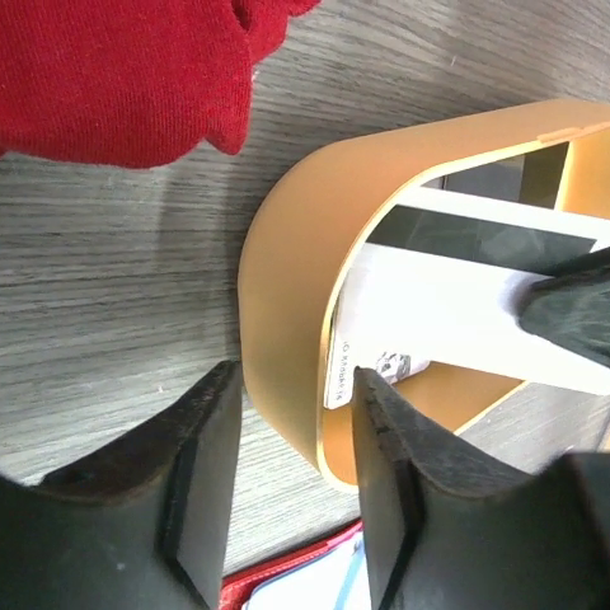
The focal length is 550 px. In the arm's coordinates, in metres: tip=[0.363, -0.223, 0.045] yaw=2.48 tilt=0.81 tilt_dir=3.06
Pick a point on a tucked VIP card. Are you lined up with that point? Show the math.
Tucked VIP card: at (459, 250)
Spot straight below the gripper: (236, 337)
Gap right in the image ≈ 0.044 m
Gap up in the image ≈ 0.029 m
Image right, in the arm's axes = (cos(yaw), sin(yaw)) = (cos(2.48), sin(2.48)) = (-0.789, 0.614)
Image up, in the arm's axes = (-sin(yaw), cos(yaw)) = (-0.614, -0.789)
Move = gap right × image right + gap up × image up = 0.044 × (-0.789, 0.614) + 0.029 × (-0.614, -0.789) = (-0.053, 0.004) m
New position = tip + move = (0.363, -0.223) + (-0.053, 0.004) = (0.310, -0.219) m
Distance to move = √((-0.053)² + 0.004²) = 0.053 m
Lined up (within 0.02 m)? 0.053 ≥ 0.02, so no
